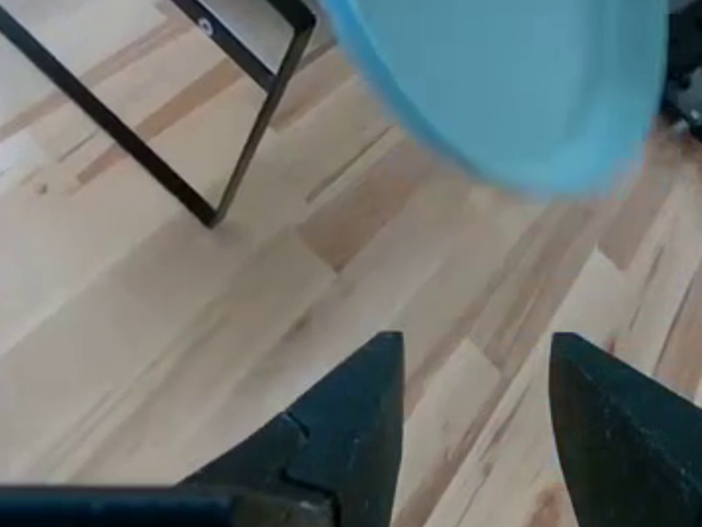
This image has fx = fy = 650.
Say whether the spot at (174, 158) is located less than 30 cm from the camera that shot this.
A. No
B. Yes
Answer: A
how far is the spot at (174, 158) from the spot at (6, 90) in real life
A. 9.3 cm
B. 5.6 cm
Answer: A
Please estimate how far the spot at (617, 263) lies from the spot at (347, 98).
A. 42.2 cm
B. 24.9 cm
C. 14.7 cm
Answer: B
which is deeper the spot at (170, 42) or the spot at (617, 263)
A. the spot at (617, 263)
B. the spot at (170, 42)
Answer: A
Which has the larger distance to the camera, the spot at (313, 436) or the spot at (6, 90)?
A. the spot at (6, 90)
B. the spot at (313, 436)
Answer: A
